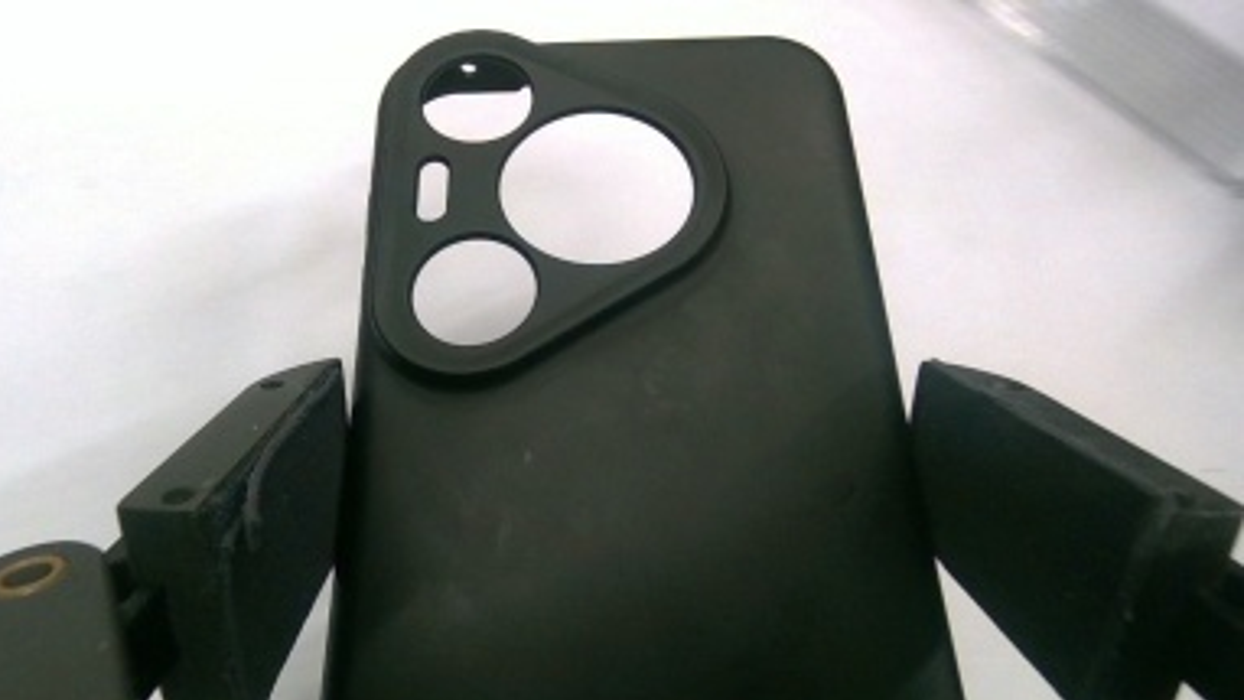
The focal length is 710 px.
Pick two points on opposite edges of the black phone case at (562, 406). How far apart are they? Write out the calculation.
Physical size ≈ 6.7 cm
Opposite edges: (356, 406), (900, 406)
Size in pixels = 900 - 356 = 544 px
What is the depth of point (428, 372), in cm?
8.6
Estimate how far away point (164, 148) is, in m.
0.189
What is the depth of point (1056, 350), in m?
0.207
